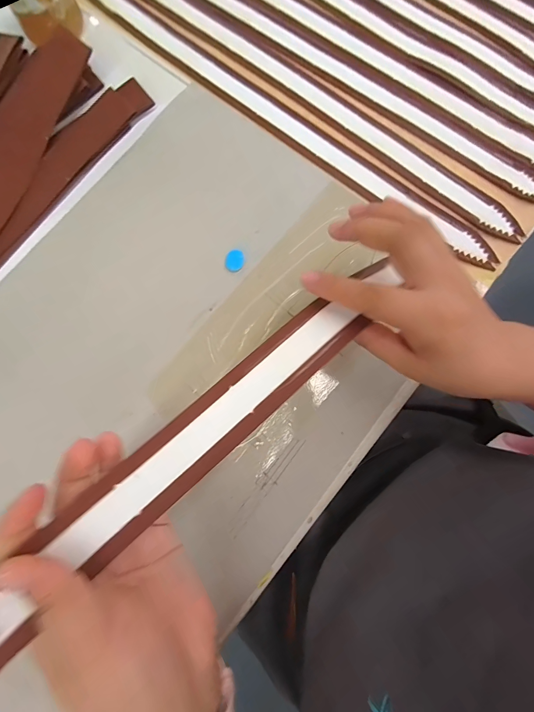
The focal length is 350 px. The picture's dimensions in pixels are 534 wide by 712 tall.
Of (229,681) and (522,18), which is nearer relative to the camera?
(229,681)

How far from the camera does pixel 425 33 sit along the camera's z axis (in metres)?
0.371

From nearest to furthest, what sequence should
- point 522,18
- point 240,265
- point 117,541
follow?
1. point 117,541
2. point 240,265
3. point 522,18

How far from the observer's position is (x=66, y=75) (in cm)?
34.5

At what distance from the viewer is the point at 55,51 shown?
344 mm

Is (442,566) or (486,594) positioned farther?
(442,566)

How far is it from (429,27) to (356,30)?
8.3 cm

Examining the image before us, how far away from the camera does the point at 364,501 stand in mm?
359

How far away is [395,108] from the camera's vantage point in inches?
14.06

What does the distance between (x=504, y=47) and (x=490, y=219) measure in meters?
0.215

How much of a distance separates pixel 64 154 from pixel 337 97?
294mm

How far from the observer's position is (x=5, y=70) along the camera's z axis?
35.9 cm

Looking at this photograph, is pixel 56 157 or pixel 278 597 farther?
pixel 278 597

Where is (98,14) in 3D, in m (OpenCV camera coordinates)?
(-0.192, -0.393, 0.387)

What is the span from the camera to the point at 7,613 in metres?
0.154

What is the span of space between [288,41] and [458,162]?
236mm

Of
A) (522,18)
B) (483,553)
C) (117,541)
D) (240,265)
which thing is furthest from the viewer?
(522,18)

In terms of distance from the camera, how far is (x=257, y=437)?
0.313m

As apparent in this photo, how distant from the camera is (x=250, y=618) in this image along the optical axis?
0.420 metres

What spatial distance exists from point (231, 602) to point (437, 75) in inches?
21.82

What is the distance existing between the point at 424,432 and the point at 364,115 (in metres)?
0.345

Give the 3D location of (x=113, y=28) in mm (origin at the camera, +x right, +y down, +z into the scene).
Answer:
(-172, -370, 381)

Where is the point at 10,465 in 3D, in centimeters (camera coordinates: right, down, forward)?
(-26.1, 11.0, 36.4)
